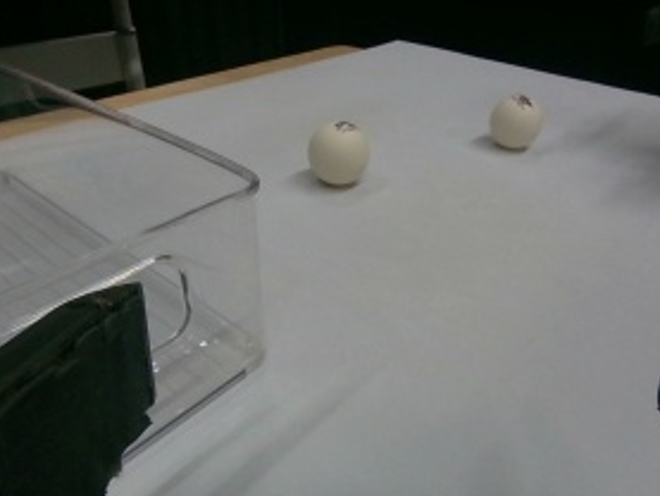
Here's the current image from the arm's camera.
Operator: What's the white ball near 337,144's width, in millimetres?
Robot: 38 mm
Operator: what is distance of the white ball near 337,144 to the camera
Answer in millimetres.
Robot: 321 mm
